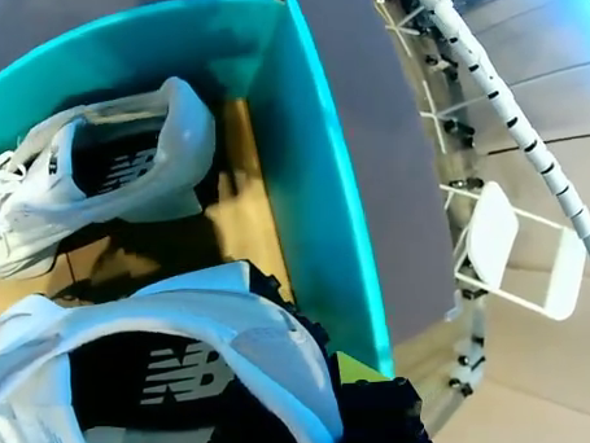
Between the surface at column 121, row 150 and the shoebox seen at column 324, row 189, what's the distance?
Answer:
16.5 cm
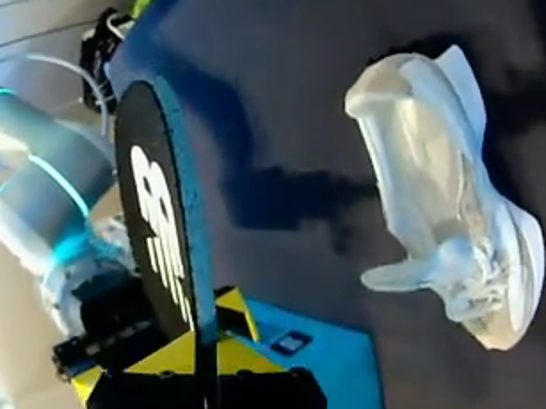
Between the white shoe seen at column 445, row 189 and the surface at column 187, row 15, what's the distance?
Answer:
50.3 cm
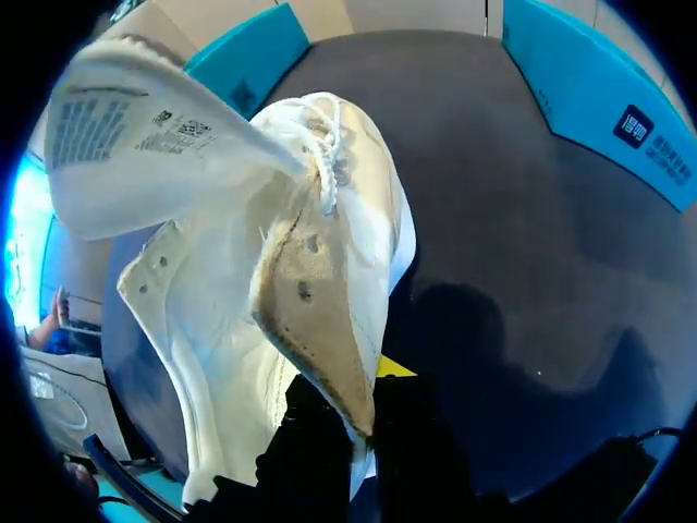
Between the surface at column 447, row 236 and the surface at column 392, row 348, what's the distance?
Answer:
9.0 cm
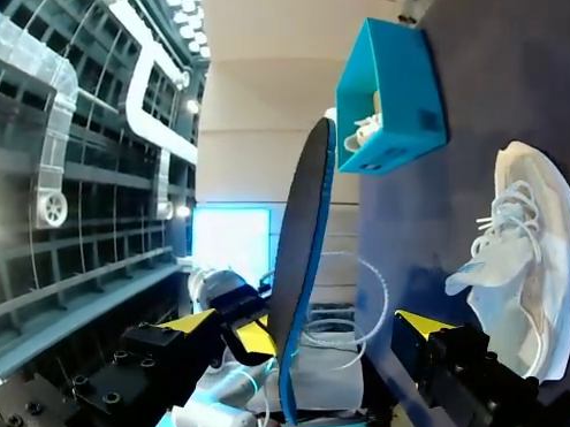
Between the surface at column 156, row 205 and the surface at column 221, row 51, what's the distance?
Answer:
469.0 cm
